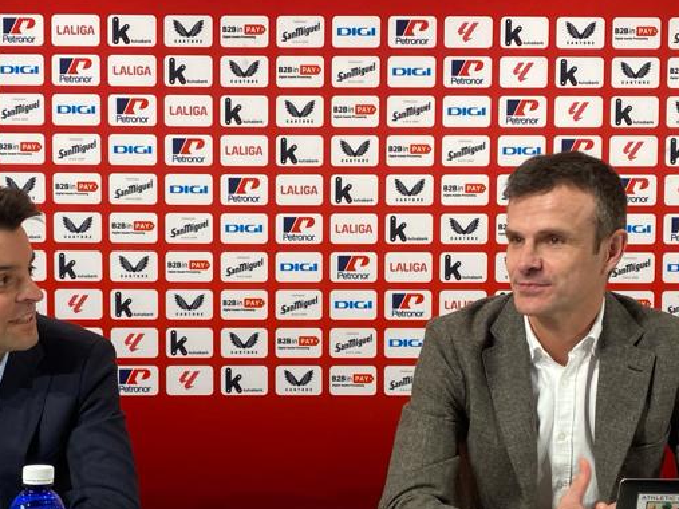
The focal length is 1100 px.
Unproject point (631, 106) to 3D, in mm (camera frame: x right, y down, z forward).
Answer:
(786, -396, 3022)

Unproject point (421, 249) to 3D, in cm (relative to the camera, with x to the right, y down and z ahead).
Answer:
(22, -1, 302)

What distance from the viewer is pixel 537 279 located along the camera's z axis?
2021mm

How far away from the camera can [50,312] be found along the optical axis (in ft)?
9.89

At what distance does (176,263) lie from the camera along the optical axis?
9.89 feet

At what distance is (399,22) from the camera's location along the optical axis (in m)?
3.01

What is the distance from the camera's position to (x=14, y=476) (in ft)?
6.09

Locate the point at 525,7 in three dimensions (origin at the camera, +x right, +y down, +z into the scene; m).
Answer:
(0.50, -0.66, 3.02)

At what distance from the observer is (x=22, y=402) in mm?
1876

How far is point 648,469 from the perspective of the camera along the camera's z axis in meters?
1.98

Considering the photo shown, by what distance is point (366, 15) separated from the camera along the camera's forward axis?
3.01 meters

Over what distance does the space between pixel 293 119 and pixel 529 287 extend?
118cm

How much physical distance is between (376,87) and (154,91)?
1.97ft

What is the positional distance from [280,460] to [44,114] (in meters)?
1.14

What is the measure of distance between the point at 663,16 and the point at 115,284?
5.41ft

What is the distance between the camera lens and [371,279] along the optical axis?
3.03 m

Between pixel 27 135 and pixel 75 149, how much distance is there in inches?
5.2

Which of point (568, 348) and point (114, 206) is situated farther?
point (114, 206)

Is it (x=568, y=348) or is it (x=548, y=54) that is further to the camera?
(x=548, y=54)

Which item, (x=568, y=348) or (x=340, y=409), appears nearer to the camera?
(x=568, y=348)

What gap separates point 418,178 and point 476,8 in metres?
0.48
